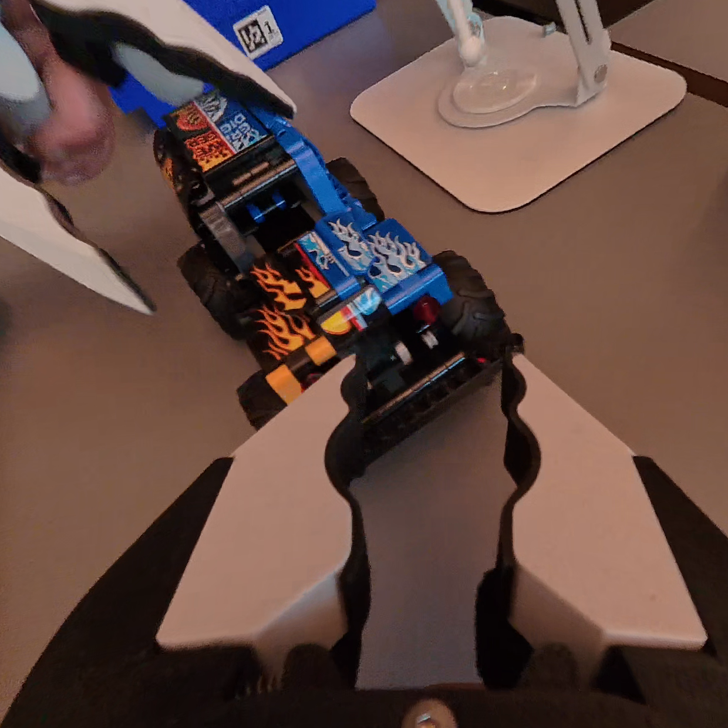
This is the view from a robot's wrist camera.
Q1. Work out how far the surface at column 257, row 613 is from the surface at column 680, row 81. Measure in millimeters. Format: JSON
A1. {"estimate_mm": 386}

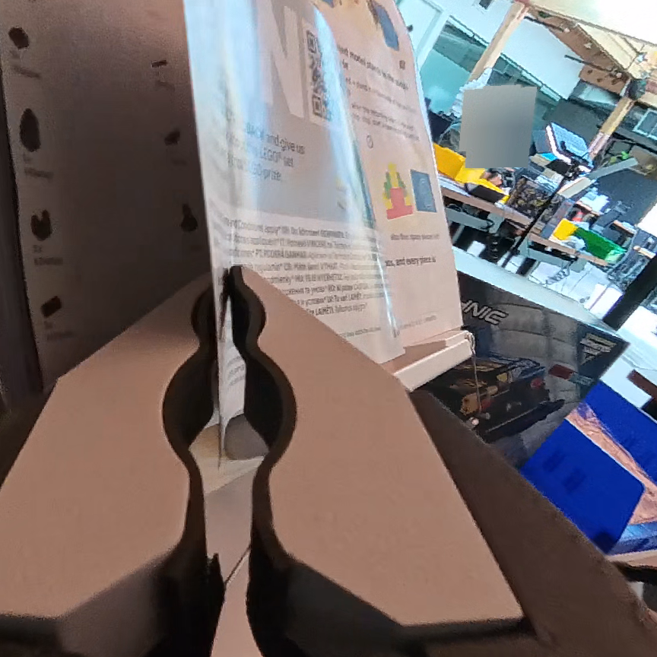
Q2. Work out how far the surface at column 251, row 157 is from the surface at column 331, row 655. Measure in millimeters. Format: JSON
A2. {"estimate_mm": 135}

